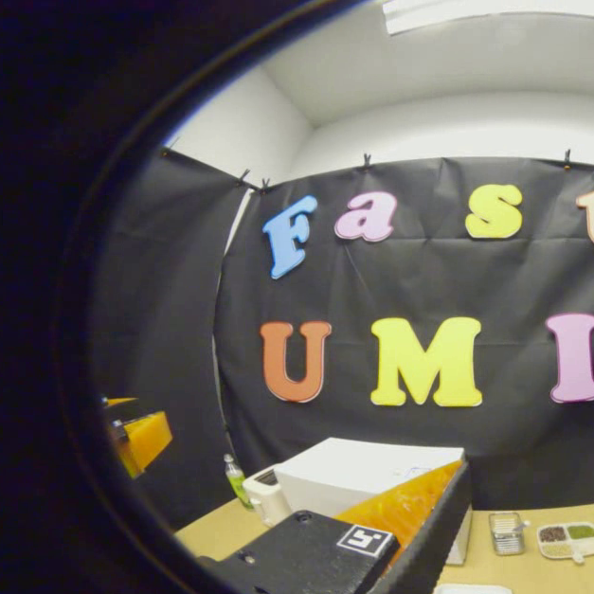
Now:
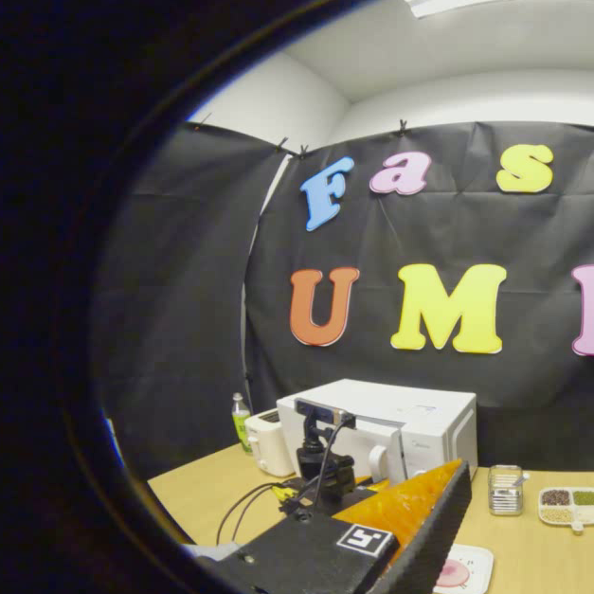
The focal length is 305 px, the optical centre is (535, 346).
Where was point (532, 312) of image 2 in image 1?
[509, 363]
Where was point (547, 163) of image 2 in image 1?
[515, 205]
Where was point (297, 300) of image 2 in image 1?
[270, 355]
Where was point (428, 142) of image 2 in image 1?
[394, 180]
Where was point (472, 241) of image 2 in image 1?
[444, 291]
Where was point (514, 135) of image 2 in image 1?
[482, 172]
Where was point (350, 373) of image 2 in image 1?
[333, 431]
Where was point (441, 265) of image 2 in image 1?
[414, 319]
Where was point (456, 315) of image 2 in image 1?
[434, 371]
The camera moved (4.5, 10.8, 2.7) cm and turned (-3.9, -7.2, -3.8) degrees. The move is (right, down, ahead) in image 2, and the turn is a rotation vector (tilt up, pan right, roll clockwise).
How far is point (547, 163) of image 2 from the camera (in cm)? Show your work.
Match in image 1: (515, 205)
Lens distortion: too large to triangulate
Estimated depth ≈ 89.0 cm
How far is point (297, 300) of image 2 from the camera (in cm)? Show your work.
Match in image 1: (270, 355)
Lens distortion: too large to triangulate
Estimated depth ≈ 86.1 cm
